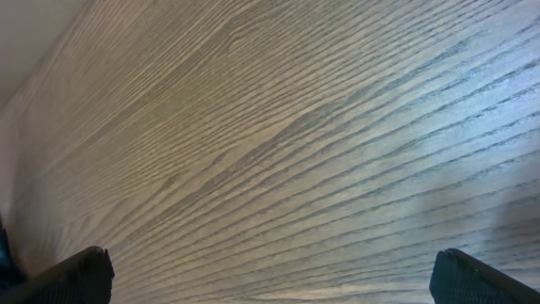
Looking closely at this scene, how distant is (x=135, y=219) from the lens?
380mm

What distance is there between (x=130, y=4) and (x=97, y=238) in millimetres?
281

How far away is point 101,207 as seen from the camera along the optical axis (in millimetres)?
423

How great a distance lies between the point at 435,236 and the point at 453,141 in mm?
56

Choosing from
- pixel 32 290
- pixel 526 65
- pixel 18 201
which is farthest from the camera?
pixel 18 201

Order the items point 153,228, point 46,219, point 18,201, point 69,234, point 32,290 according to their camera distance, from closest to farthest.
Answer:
point 32,290 < point 153,228 < point 69,234 < point 46,219 < point 18,201

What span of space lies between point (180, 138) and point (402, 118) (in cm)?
20.6

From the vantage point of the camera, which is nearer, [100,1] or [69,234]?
[100,1]

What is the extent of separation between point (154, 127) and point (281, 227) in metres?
0.18

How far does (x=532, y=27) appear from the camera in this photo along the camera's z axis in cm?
16.9

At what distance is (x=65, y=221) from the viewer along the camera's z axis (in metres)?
0.48

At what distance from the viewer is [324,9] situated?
0.778ft

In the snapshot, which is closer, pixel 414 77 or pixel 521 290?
pixel 521 290

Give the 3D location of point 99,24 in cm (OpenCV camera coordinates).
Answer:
(-20.9, -15.7, 41.8)

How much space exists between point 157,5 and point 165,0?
1.4 cm

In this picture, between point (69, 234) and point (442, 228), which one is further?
point (69, 234)

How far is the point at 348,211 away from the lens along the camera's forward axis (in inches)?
9.11

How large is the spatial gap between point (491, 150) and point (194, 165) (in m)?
0.23

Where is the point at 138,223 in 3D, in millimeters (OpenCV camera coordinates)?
(-141, 77, 376)

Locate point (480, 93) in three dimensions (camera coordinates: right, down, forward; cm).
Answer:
(11.4, -3.2, 18.3)

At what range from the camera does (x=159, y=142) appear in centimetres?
35.1

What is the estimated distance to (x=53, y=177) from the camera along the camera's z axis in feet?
1.65

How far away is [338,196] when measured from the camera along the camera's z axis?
0.774 feet
